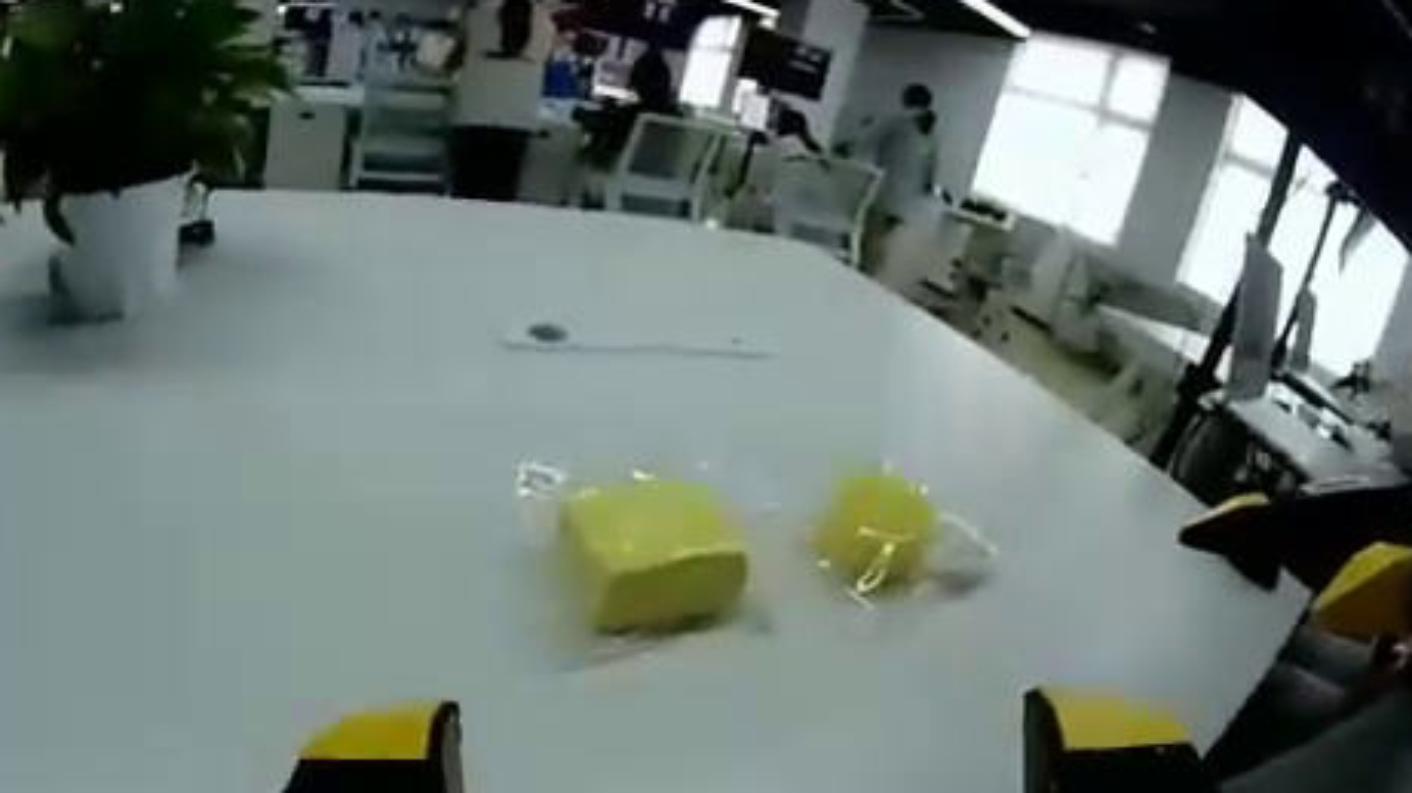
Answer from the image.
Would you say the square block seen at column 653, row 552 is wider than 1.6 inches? yes
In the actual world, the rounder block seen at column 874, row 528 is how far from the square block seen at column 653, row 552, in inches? 5.9
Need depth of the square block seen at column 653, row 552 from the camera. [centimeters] 31.2
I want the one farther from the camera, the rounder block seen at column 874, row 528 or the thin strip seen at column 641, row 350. thin strip
